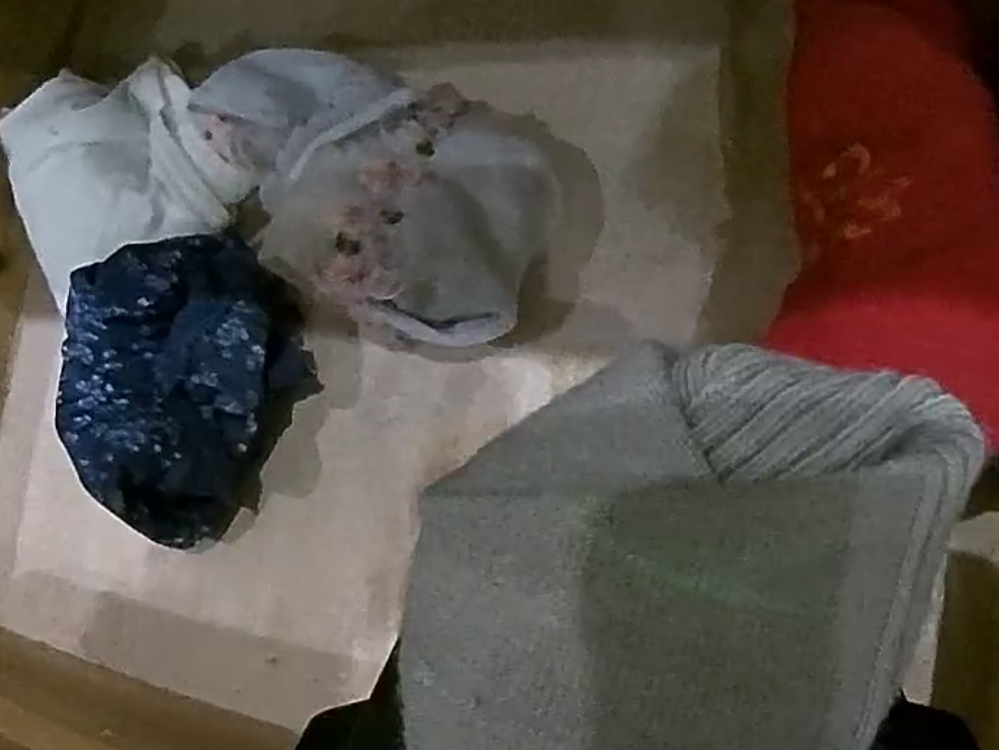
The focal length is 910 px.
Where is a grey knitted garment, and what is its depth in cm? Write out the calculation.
Pixel: (671, 592)
Edge pixels: (407, 602), (896, 693)
Size in pixels = √((896 - 407)² + (693 - 602)²) = 497 px
Physical size ≈ 5.0 cm
Depth = focal length · physical size / size in pixels = 910 · 5.0 / 497 = 9.2 cm
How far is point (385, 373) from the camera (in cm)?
25.6
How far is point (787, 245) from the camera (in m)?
0.239
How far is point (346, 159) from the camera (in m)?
0.231
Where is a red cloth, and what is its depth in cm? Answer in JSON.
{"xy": [899, 168], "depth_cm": 17.7}
